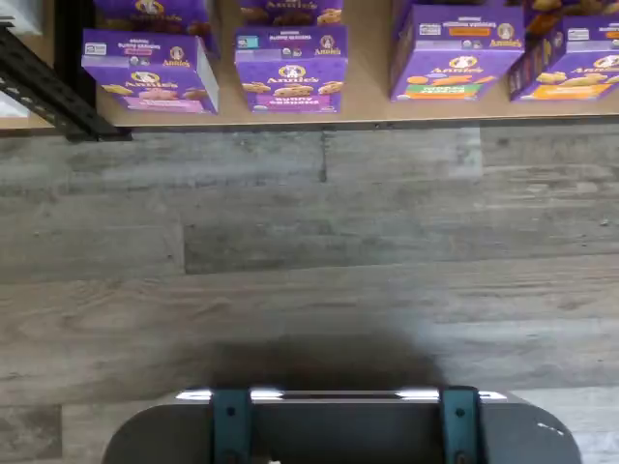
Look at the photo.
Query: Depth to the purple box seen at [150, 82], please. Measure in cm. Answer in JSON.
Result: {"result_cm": 75.4}
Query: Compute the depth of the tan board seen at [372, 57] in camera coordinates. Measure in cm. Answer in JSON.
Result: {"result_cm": 92.6}
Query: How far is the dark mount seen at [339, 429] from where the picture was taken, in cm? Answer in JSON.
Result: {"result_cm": 60.9}
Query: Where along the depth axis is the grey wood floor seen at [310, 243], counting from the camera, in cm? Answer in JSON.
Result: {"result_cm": 96.2}
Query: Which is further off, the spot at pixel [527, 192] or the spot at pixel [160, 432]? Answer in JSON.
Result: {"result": "spot at pixel [527, 192]"}
